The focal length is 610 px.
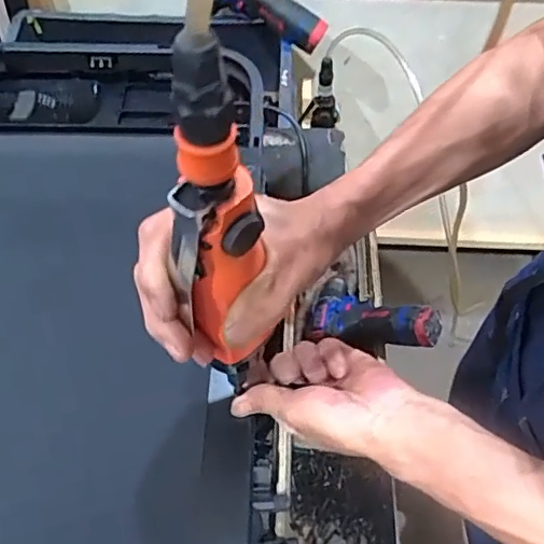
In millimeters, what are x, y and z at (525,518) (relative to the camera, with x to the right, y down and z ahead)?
(153, 149, 359)

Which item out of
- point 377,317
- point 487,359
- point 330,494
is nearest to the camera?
point 487,359

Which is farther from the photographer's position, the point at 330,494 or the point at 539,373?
the point at 330,494

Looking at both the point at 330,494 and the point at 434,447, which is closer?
the point at 434,447

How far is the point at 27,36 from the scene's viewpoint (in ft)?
3.492

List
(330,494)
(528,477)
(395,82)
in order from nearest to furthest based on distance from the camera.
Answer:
(528,477)
(330,494)
(395,82)

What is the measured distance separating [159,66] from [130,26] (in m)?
0.359

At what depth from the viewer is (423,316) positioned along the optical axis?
81.0 cm

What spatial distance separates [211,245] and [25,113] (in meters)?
0.566

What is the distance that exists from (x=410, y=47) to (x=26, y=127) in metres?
0.721

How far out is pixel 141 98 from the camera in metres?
0.766

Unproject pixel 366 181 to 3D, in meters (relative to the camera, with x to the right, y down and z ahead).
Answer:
(0.062, -0.059, 0.398)

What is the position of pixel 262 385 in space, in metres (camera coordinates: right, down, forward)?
(-0.007, 0.088, 0.472)

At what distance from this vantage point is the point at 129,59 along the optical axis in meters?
0.769

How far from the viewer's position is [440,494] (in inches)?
15.38

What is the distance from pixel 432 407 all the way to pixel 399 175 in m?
0.159

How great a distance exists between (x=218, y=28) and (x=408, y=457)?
859 mm

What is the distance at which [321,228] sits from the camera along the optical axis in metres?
0.365

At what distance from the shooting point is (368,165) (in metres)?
0.404

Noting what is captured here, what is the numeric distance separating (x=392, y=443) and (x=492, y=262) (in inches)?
58.81

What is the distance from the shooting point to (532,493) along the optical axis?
0.369 metres

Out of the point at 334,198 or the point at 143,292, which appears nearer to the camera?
the point at 143,292

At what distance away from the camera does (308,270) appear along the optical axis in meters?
0.338
